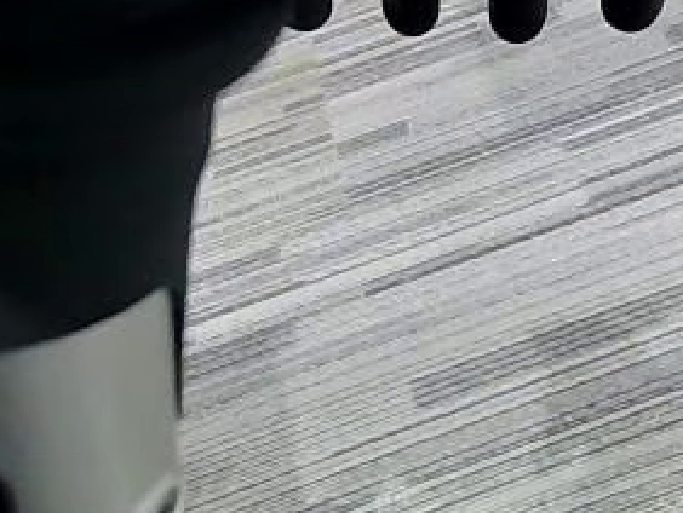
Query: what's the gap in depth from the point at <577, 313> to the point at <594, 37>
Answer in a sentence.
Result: The front-to-back separation from the point at <577, 313> back to the point at <594, 37> is 0.165 meters.
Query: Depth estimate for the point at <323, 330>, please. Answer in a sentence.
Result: The point at <323, 330> appears at a camera distance of 0.755 meters.
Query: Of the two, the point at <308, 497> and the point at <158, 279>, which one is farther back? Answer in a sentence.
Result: Seen from the camera, of the point at <308, 497> and the point at <158, 279> the further one is the point at <308, 497>.
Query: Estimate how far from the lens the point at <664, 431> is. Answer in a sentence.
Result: The point at <664, 431> has a depth from the camera of 0.602 meters.
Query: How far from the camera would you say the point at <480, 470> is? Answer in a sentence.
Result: Measured from the camera, the point at <480, 470> is 0.636 meters away.
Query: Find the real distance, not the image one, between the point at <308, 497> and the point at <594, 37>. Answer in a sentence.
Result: A straight line from the point at <308, 497> to the point at <594, 37> would be 0.583 meters long.
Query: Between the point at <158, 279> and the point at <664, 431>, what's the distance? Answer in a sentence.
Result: The vector from the point at <158, 279> to the point at <664, 431> has a length of 0.616 meters.
